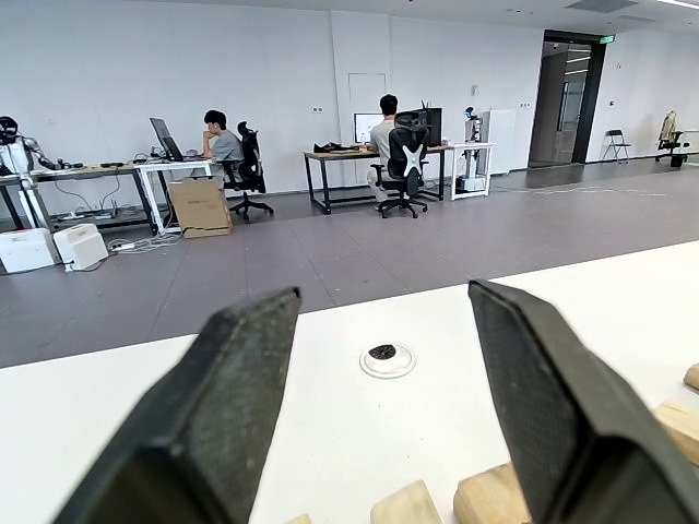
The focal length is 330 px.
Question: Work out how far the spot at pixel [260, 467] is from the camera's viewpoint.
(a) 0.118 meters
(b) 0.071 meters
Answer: b

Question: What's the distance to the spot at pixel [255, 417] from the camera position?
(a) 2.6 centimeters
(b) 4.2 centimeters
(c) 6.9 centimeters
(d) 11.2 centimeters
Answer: c

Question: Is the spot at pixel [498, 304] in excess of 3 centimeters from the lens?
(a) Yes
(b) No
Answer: a

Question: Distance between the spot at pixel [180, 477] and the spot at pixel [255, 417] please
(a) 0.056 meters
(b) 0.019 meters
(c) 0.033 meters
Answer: b

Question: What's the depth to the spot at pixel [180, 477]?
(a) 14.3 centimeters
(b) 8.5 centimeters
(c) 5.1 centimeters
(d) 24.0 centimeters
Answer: c

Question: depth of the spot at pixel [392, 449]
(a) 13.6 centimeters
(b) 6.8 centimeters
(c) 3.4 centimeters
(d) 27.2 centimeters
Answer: d

